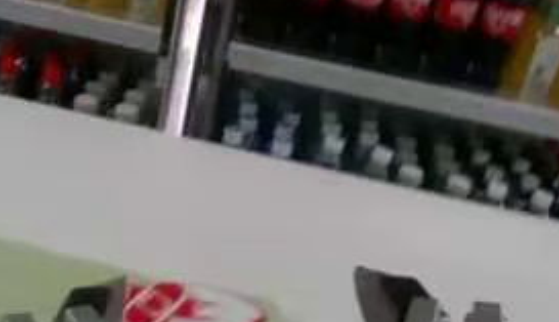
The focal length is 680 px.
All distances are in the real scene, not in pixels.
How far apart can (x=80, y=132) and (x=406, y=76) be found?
662mm

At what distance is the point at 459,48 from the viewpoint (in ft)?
3.492

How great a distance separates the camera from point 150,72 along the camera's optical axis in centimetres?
127.1

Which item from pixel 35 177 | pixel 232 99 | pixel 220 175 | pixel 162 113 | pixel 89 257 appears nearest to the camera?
pixel 89 257

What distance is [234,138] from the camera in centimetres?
112.2

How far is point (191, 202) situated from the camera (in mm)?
462

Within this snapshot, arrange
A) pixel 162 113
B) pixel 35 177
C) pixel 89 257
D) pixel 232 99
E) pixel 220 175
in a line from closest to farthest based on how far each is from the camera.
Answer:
pixel 89 257
pixel 35 177
pixel 220 175
pixel 162 113
pixel 232 99

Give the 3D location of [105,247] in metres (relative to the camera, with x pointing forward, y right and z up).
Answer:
(0.396, -0.103, -0.051)

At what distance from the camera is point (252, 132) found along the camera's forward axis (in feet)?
3.884

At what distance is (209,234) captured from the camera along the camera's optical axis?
433 millimetres

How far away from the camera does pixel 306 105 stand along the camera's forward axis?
1296 millimetres

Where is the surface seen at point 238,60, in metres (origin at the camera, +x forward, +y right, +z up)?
(1.042, -0.065, 0.155)

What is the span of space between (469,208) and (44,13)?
0.753m

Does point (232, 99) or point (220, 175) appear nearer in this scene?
point (220, 175)

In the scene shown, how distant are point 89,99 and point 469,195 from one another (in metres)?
0.650

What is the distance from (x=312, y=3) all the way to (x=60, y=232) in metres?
0.727

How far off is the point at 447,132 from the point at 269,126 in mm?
357

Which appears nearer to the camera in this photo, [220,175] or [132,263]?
[132,263]

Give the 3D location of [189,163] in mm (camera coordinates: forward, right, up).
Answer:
(509, -69, -1)

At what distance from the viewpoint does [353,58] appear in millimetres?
1077

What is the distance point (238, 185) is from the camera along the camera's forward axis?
1.632ft

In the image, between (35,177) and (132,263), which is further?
(35,177)

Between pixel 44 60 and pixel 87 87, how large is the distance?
8.6cm
